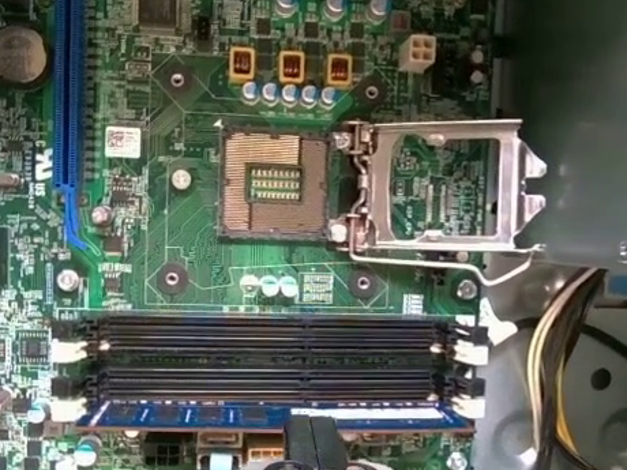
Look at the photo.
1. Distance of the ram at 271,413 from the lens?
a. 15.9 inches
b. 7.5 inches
b
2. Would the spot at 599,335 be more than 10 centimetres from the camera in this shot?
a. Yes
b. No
a
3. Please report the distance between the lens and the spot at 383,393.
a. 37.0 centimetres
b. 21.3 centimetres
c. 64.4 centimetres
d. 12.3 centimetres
b
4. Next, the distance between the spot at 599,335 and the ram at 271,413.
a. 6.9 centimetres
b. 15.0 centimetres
b
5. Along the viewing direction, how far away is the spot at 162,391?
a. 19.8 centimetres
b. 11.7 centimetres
a
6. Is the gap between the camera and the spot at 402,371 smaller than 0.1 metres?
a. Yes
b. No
b
